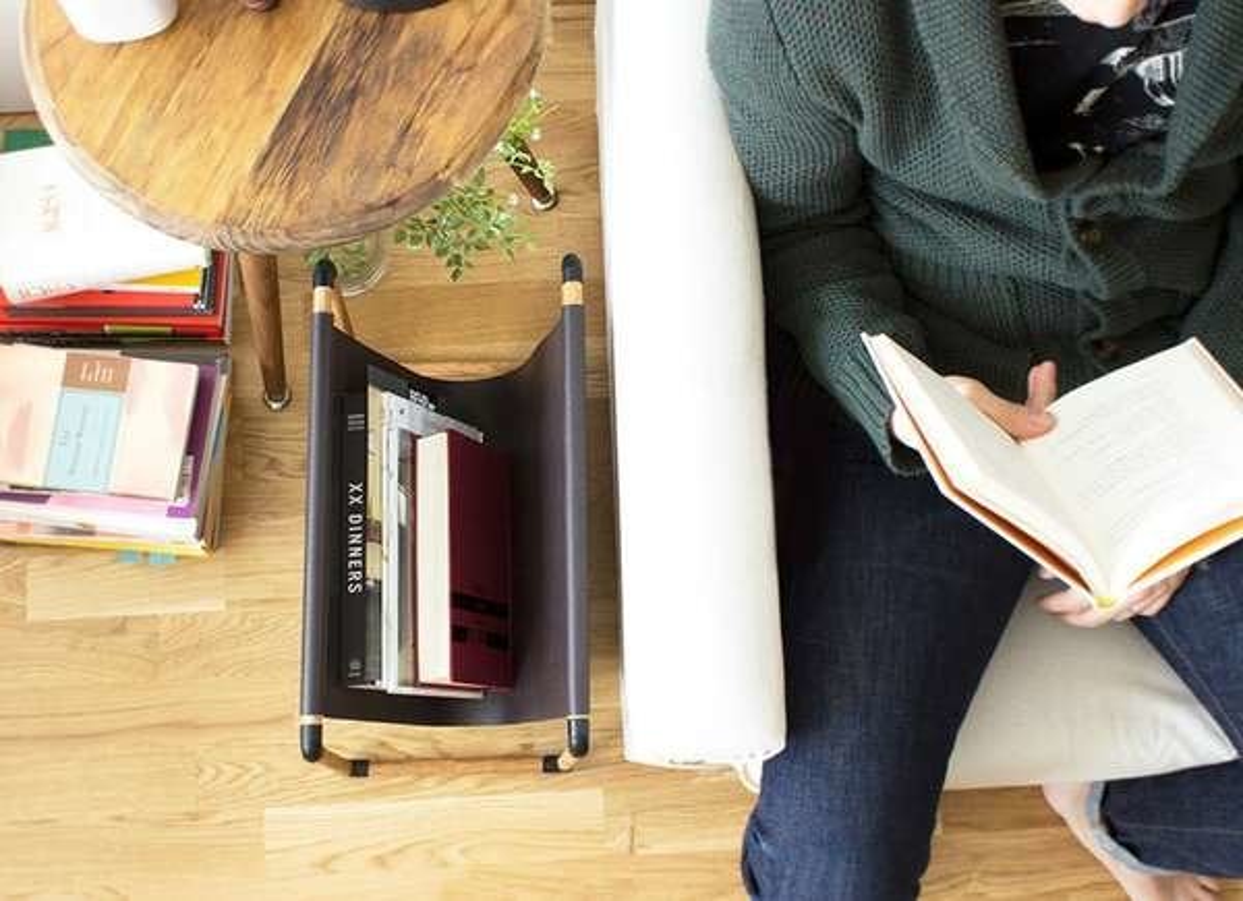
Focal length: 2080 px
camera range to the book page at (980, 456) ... 1.212m.
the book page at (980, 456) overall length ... 0.200m.
